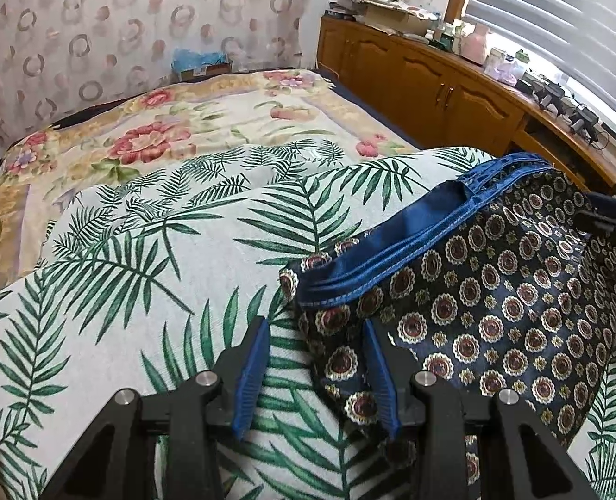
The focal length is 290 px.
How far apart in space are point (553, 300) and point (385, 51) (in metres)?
1.626

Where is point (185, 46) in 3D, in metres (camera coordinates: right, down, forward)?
(-0.748, -1.219, 1.266)

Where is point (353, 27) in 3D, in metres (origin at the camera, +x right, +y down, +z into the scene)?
(0.268, -1.385, 1.356)

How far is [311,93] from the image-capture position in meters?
0.983

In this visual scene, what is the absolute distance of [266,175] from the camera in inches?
21.65

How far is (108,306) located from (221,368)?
0.096m

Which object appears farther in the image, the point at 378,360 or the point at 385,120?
the point at 385,120

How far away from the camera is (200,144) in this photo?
68.4 cm

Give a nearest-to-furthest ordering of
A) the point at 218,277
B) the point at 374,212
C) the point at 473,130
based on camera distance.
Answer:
the point at 218,277 < the point at 374,212 < the point at 473,130

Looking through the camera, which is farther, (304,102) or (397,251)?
(304,102)

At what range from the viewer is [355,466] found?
0.098m

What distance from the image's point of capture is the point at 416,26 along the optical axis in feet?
3.632

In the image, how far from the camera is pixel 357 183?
20.9cm

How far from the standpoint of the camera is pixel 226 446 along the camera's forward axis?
9.9 centimetres

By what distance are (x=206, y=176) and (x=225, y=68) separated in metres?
1.187

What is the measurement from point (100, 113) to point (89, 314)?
1.121 metres

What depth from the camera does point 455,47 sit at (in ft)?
3.708

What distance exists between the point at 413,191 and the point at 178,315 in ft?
0.621

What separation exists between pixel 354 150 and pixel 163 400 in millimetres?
763

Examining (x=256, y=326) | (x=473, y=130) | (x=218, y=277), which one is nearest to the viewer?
(x=256, y=326)

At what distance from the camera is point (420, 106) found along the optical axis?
4.068 ft

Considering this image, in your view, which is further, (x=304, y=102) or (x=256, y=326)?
(x=304, y=102)

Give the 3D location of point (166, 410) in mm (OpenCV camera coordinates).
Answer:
(-42, 47, 66)
